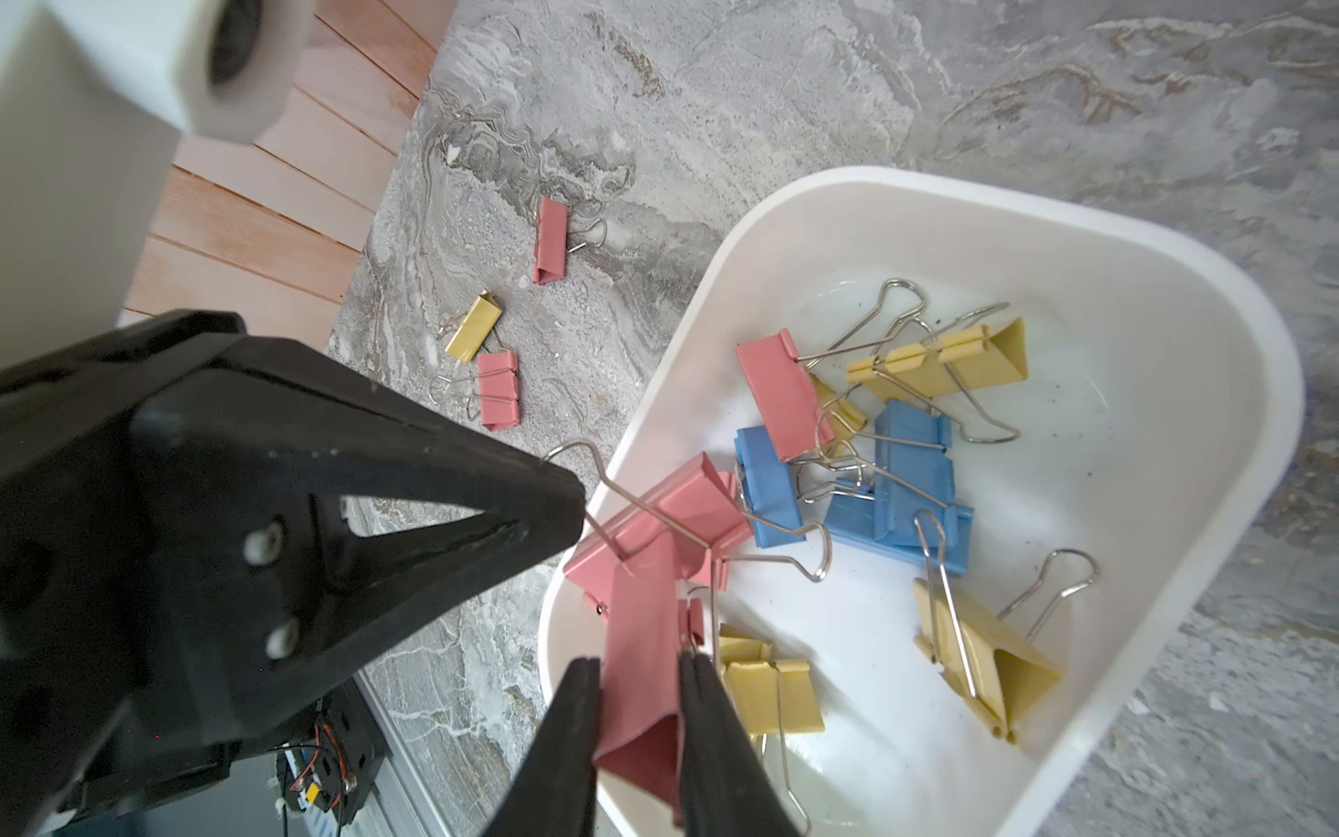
Operator: Need to know how long the pink clip @ column 778, row 381 is before moving on.
(a) 24 mm
(b) 50 mm
(c) 101 mm
Robot: (b)
Operator: Does the pink clip @ column 778, row 381 measure wider than 60 mm across?
(a) No
(b) Yes
Robot: (a)
Operator: Which is the far one, the yellow binder clip @ column 997, row 672 or the pink clip @ column 778, row 381?
(a) the pink clip
(b) the yellow binder clip
Robot: (a)
